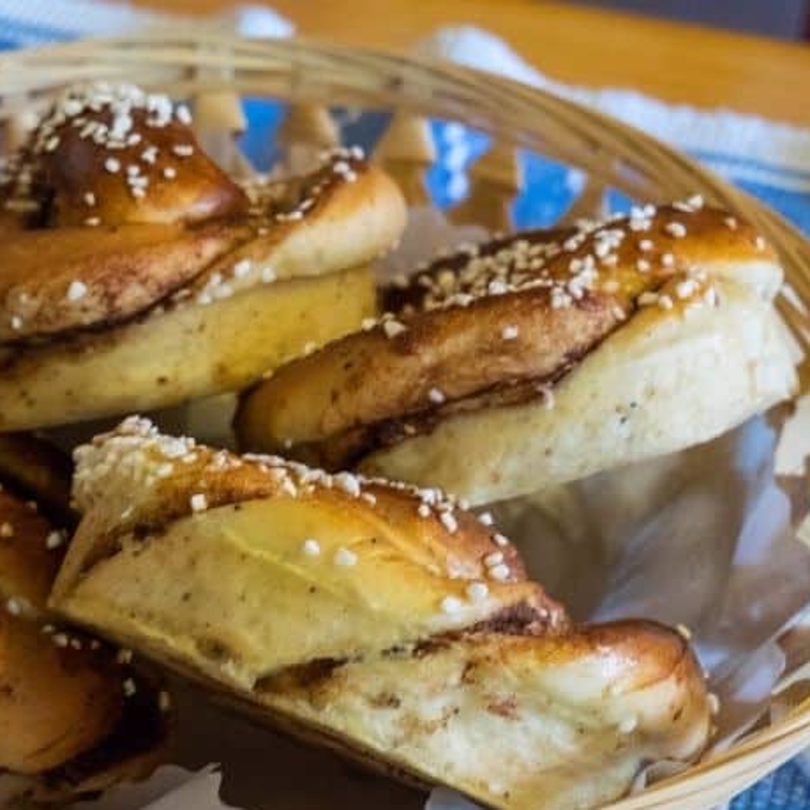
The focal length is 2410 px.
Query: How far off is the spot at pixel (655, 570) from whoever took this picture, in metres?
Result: 0.499 metres
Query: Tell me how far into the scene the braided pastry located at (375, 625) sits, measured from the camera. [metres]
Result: 0.389 metres
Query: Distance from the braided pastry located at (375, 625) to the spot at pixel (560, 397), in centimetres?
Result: 7.4 centimetres
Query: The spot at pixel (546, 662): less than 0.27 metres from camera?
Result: No
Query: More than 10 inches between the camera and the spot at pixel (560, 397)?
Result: Yes
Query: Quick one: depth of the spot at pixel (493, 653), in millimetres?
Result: 390 millimetres
